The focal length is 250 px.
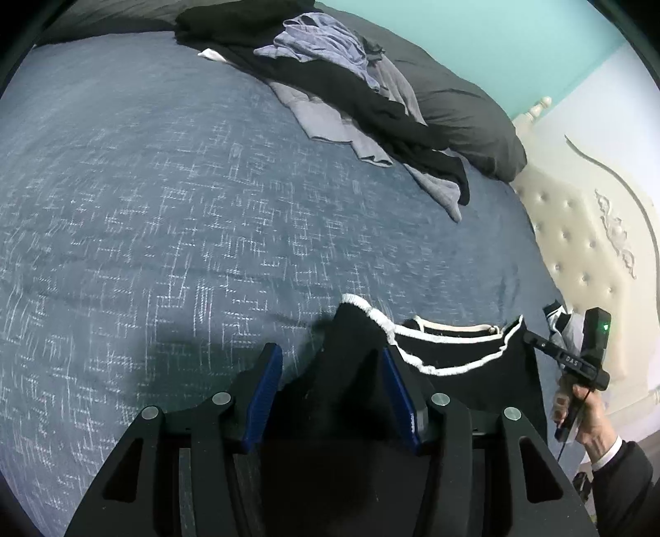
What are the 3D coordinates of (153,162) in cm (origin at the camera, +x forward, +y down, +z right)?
(15.0, -9.5, -14.2)

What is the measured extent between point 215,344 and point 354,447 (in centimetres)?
9.9

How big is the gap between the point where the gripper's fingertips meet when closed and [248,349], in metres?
0.05

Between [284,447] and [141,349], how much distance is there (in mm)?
93

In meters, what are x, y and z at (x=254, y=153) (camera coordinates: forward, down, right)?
(0.213, -0.121, -0.073)

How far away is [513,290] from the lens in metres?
0.45

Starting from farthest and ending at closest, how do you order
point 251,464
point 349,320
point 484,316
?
point 484,316
point 349,320
point 251,464

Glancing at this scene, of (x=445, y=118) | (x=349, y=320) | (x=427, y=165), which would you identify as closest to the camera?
(x=349, y=320)

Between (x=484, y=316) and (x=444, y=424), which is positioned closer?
(x=444, y=424)

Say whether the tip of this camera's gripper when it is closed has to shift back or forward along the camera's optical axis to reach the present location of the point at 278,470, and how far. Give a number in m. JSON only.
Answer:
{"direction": "back", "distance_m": 0.025}

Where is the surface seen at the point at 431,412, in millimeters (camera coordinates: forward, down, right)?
(73, 45, 34)

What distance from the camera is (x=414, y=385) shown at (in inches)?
3.38

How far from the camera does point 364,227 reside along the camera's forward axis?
0.25m

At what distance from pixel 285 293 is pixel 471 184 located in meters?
0.70

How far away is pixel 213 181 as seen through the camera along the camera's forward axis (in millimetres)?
175

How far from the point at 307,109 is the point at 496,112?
849 millimetres

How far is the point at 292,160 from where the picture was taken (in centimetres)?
23.9

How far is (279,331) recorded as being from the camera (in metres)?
0.15

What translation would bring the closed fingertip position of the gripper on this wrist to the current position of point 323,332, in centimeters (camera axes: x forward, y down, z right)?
(4.2, 0.1, -0.5)

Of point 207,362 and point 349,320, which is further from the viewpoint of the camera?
point 349,320

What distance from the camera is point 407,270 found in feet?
0.86

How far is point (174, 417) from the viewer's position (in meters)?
0.07

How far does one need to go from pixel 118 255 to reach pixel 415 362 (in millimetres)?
217

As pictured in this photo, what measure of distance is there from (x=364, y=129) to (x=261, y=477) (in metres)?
0.45

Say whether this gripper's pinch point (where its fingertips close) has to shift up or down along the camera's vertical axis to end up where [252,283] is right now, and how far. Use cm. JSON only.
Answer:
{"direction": "up", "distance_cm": 3.3}

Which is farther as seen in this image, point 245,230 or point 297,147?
point 297,147

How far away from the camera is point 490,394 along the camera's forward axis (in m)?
0.21
